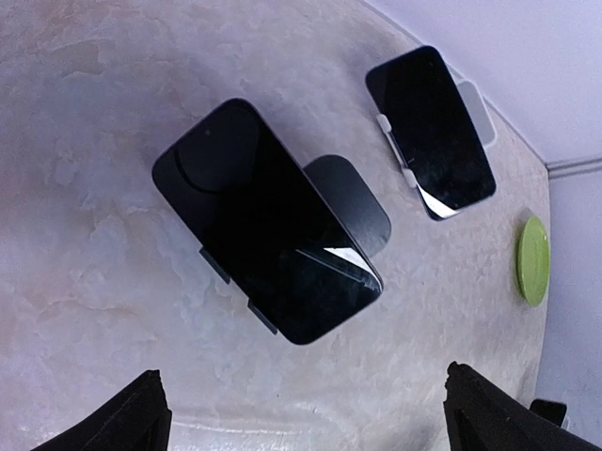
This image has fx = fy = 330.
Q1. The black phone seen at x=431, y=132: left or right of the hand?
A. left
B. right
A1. B. right

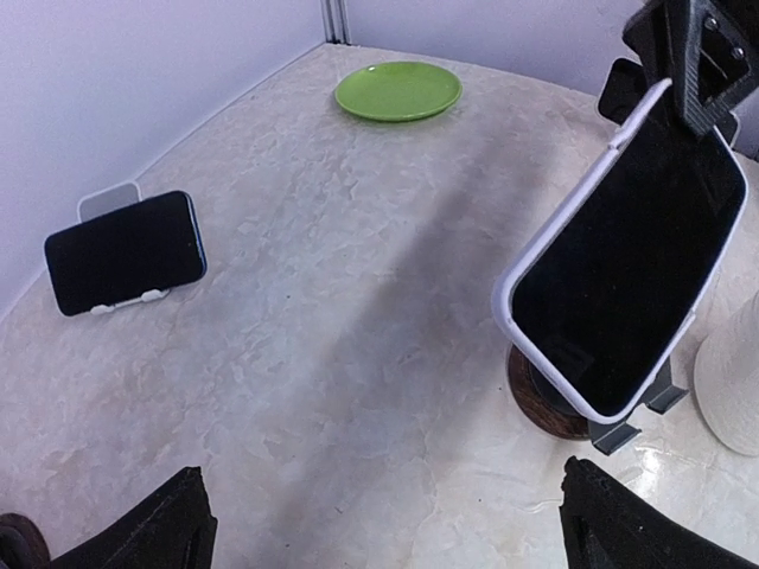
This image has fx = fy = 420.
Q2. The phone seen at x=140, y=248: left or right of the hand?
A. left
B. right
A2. A. left

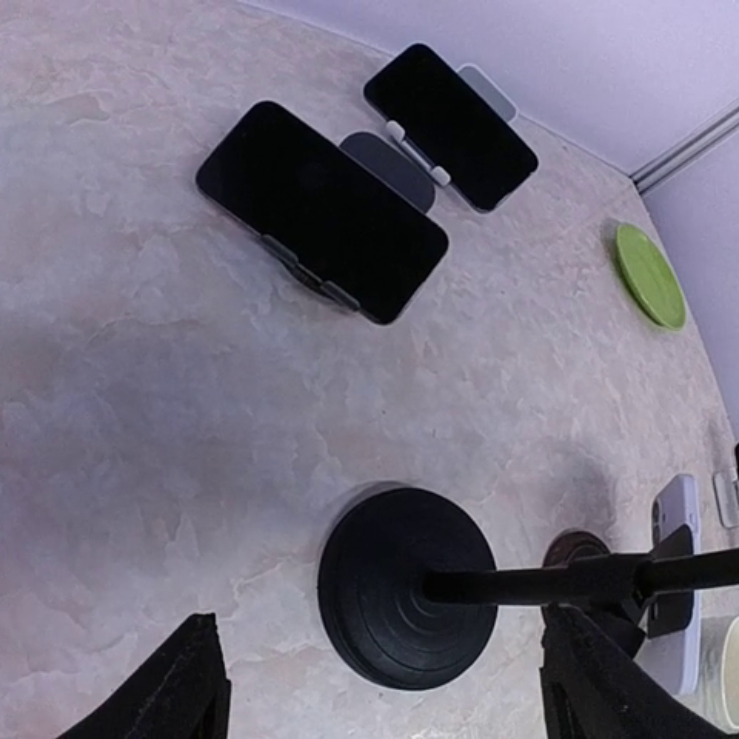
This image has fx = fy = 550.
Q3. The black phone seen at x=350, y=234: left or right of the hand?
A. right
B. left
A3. B. left

